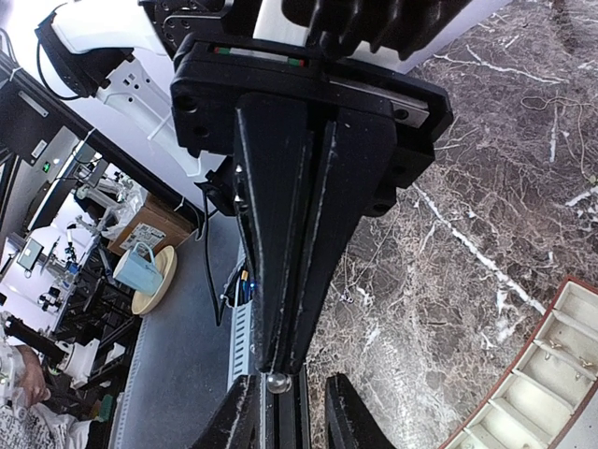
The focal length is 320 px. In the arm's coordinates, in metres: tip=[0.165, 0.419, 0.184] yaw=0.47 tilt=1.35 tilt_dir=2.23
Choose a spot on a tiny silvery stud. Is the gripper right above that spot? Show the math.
Tiny silvery stud: pixel (277, 380)
Where the gripper would land: (291, 387)
Offset right in the picture ≈ 0.002 m
Offset up in the picture ≈ -0.001 m
Picture right, in the arm's axes = (cos(yaw), sin(yaw)) = (cos(0.47), sin(0.47)) = (0.892, 0.453)
Picture up, in the arm's axes = (-sin(yaw), cos(yaw)) = (-0.453, 0.892)
Move = offset right × picture right + offset up × picture up = 0.002 × (0.892, 0.453) + (-0.001) × (-0.453, 0.892) = (0.002, 0.000) m
Goal = tip + move = (0.165, 0.419) + (0.002, 0.000) = (0.167, 0.419) m
Distance to move = √(0.002² + 0.000²) = 0.002 m
Lined up (within 0.02 m)? 0.002 < 0.02, so yes
